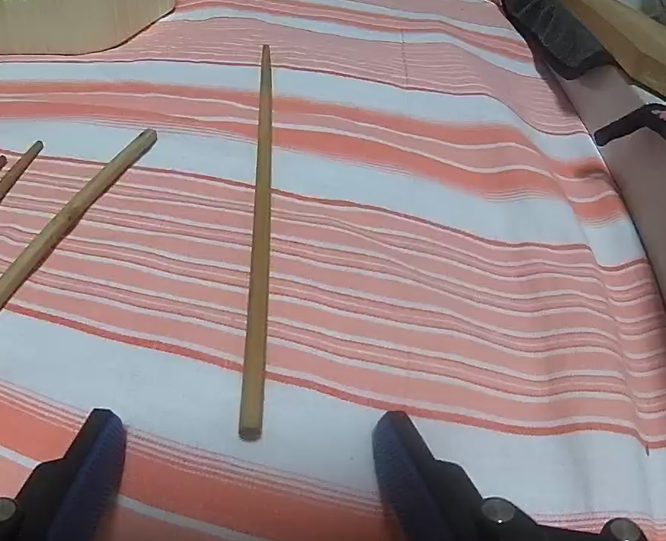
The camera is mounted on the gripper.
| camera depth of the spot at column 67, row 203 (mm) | 163 |
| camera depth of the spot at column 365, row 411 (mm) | 124 |
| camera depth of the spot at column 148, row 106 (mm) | 215 |
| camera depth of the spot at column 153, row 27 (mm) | 296 |
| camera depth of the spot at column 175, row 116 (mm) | 210 |
